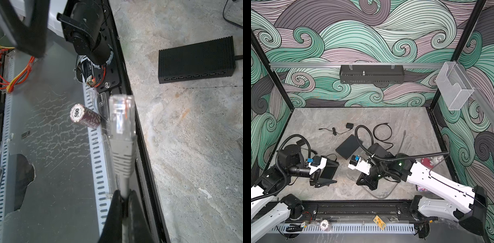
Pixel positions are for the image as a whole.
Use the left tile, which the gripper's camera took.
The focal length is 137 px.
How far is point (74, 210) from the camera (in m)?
0.331
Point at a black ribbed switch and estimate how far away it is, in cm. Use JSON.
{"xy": [196, 60], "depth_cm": 27.7}
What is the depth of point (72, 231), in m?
0.321
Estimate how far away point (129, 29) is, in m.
0.396
